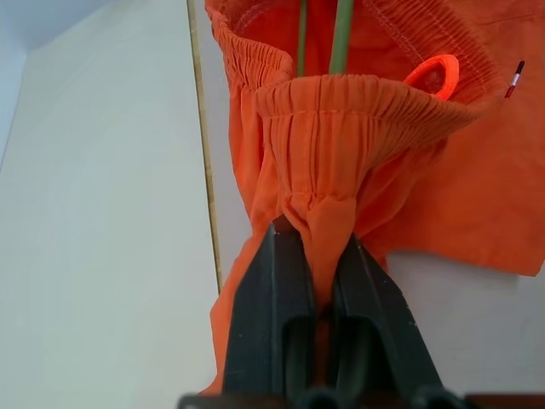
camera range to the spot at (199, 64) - 17.3 in
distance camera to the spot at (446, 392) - 2.1 in
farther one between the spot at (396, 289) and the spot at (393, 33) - the spot at (393, 33)
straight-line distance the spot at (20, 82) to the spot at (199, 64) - 17.0 in
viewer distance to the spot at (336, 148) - 2.7 in
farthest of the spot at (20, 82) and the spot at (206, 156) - the spot at (20, 82)
